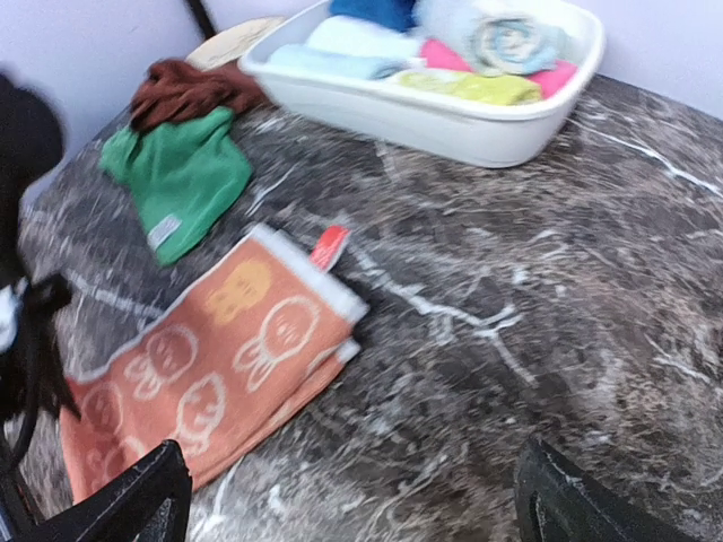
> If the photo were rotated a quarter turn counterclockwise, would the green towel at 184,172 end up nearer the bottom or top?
bottom
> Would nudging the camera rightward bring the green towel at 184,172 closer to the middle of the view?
no
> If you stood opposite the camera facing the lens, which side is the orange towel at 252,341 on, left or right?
right
